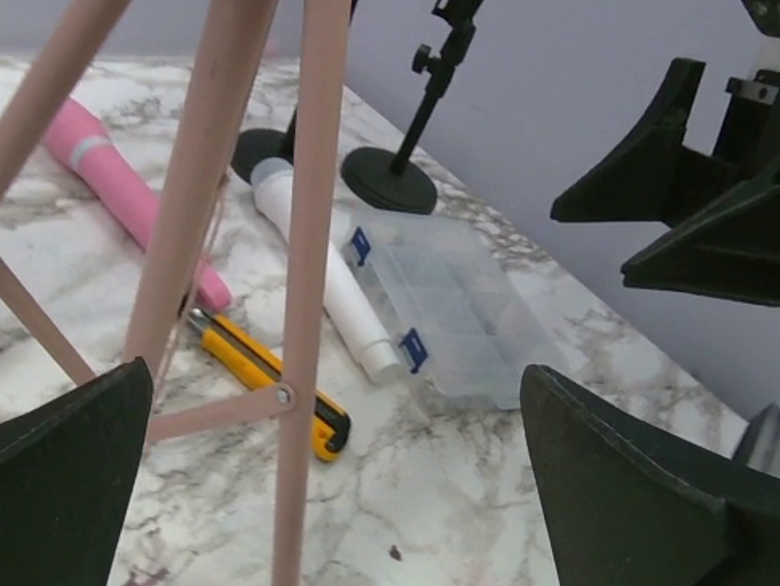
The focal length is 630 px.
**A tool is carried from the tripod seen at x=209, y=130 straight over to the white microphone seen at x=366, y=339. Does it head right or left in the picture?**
right

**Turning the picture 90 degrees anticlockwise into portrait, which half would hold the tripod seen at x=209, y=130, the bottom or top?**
bottom

